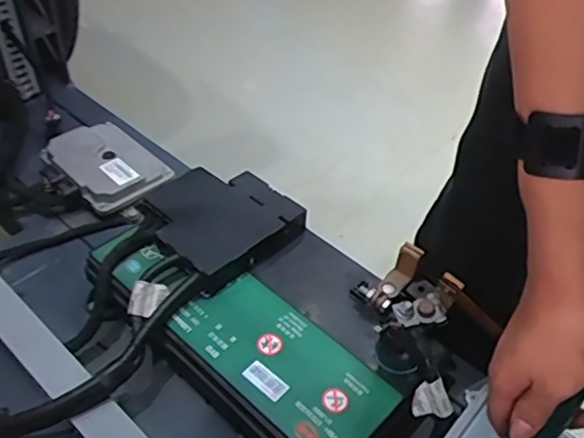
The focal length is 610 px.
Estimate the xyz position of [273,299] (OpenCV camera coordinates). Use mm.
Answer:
(-19, 82, 620)

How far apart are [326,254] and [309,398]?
0.174m

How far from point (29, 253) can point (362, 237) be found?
0.669 m

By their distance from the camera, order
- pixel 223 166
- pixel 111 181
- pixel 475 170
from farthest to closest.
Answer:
pixel 223 166
pixel 111 181
pixel 475 170

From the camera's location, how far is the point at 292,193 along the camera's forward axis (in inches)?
49.43

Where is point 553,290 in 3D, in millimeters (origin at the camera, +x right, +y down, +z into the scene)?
(152, 41, 354)

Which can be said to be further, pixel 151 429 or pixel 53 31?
pixel 53 31

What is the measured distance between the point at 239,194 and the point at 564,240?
406 millimetres

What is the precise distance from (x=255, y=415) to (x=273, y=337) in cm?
7.7

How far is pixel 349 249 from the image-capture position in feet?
3.964

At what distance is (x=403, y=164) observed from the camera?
4.536 feet

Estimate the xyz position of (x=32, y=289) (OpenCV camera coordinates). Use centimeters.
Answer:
(-29.9, 8.1, 70.4)

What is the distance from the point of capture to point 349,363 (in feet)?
1.886

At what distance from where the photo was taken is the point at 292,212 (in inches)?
26.34

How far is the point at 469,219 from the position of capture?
0.544 m

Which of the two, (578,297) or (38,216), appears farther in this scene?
(38,216)

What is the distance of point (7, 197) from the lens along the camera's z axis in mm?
759

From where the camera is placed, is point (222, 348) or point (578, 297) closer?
point (578, 297)

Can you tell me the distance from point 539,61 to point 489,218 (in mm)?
214

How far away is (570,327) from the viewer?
1.157 feet

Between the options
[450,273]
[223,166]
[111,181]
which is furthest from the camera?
[223,166]

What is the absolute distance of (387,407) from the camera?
1.788 feet

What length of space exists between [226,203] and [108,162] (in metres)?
0.193
